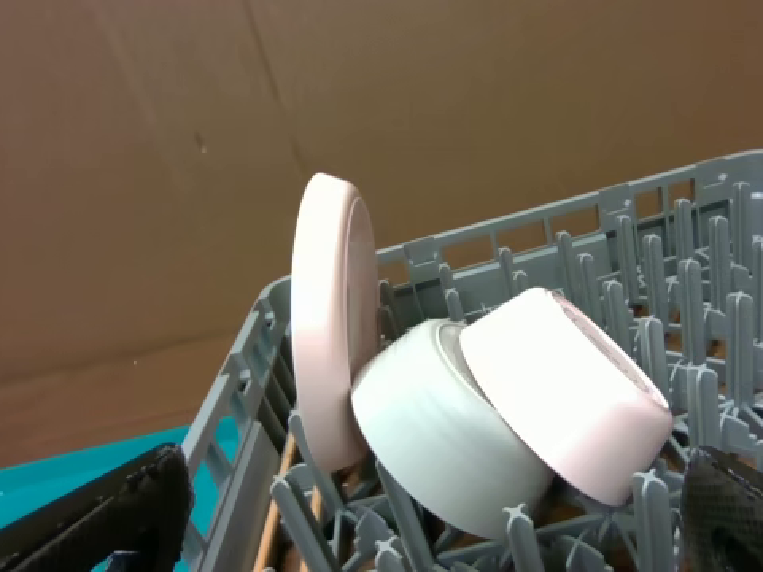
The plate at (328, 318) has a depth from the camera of 0.240 m.
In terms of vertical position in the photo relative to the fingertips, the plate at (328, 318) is further up.
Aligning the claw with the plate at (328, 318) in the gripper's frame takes 0.050 m to the left and 0.043 m down.
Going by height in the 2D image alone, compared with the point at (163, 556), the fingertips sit higher.
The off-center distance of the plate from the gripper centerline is 0.050 m to the left.
